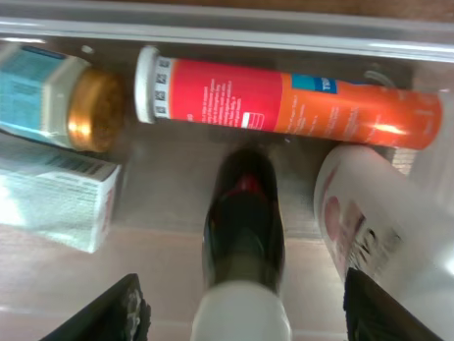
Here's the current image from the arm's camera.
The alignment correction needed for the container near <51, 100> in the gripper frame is 7.6 centimeters to the left and 4.4 centimeters up.
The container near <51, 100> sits 10.7 centimeters from the gripper's fingertips.
